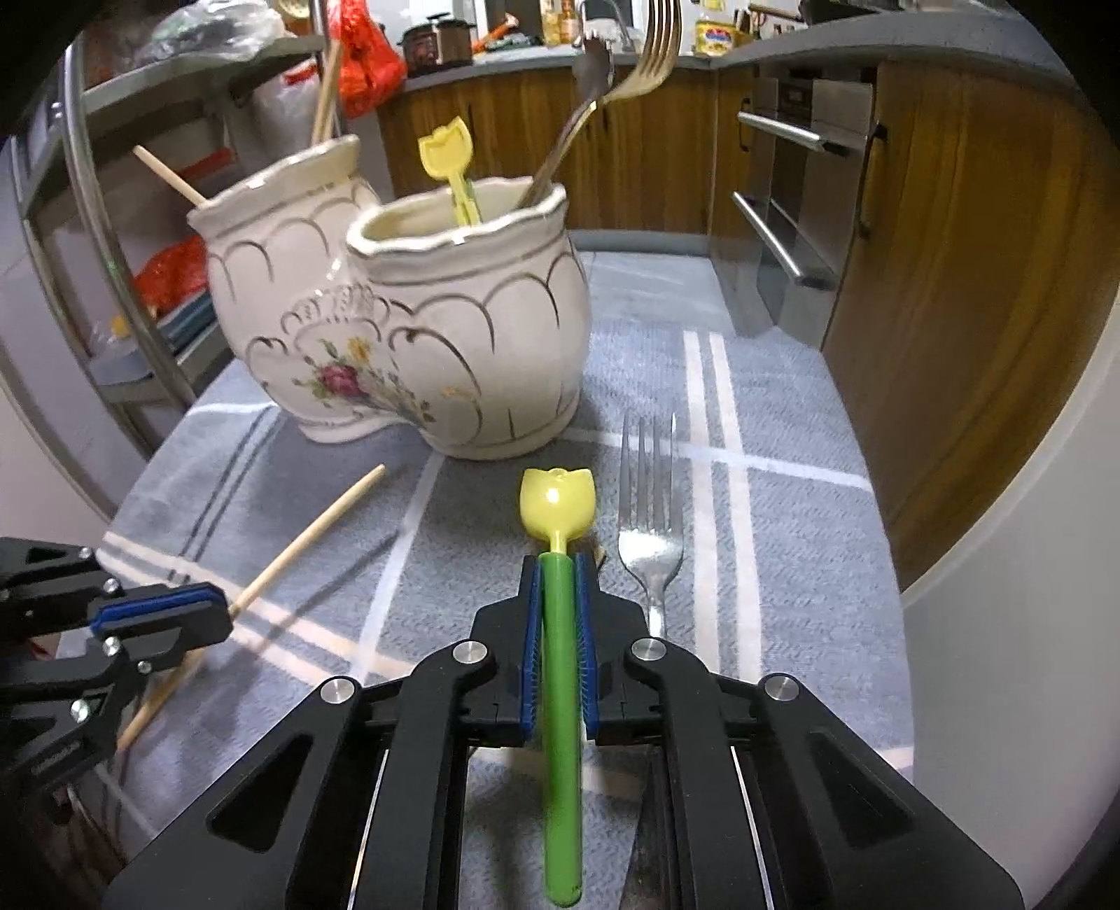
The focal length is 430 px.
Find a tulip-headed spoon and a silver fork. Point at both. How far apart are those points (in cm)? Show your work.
Tulip-headed spoon: pixel (558, 505), depth ≈ 13.3 cm
Silver fork: pixel (649, 531), depth ≈ 15.1 cm
Offset across the image ≈ 3.4 cm
Depth offset = 15.1 - 13.3 = 1.8 cm
Straight-line distance = sqrt(offset across the image^2 + depth offset^2) = sqrt(3.4^2 + 1.8^2) = 3.8 cm
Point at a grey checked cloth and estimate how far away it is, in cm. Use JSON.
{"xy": [770, 435], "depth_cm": 17.6}
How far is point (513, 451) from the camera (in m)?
0.177
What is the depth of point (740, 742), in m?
0.064
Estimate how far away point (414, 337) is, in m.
0.125
